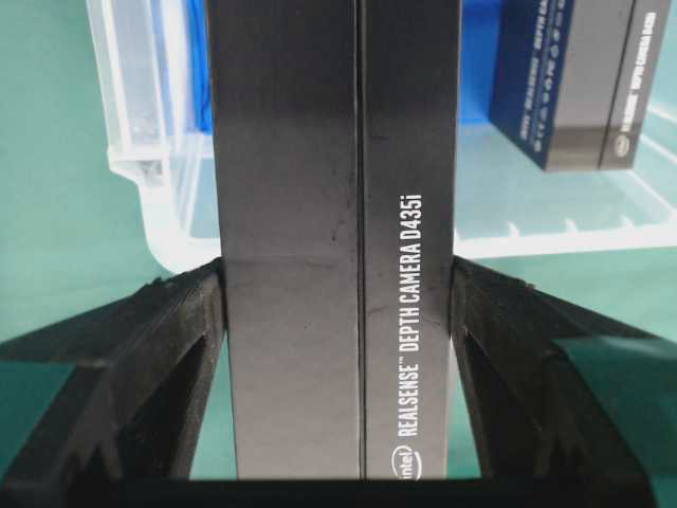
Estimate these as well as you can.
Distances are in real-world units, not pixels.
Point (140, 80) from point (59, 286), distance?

It comes to 10.2 inches.

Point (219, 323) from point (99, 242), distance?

It comes to 13.2 inches.

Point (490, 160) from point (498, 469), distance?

It comes to 11.8 inches.

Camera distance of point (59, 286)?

Estimated at 18.9 inches.

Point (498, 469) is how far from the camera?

I'd estimate 4.9 inches.

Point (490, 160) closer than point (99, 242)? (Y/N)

Y.

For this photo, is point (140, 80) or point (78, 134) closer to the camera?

Closer: point (140, 80)

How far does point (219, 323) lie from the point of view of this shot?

Estimated at 6.3 inches.

